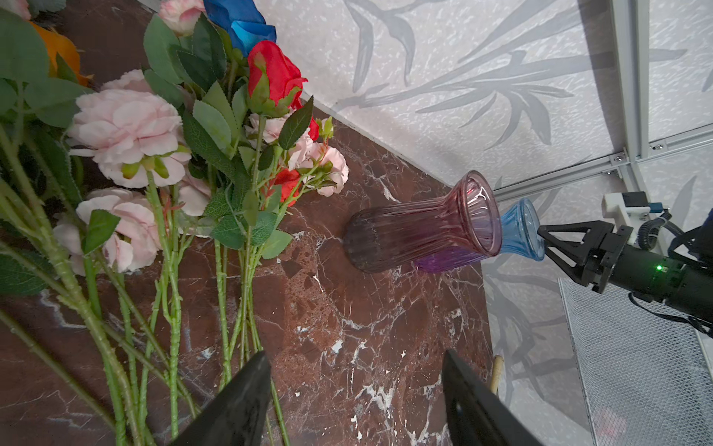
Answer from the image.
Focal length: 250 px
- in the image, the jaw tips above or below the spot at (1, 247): Below
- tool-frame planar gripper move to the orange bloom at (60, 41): Left by 240 millimetres, then up by 120 millimetres
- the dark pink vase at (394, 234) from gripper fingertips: 265 millimetres
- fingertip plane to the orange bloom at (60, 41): 188 millimetres
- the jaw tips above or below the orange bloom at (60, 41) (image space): Below
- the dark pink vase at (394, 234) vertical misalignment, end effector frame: Down by 85 millimetres
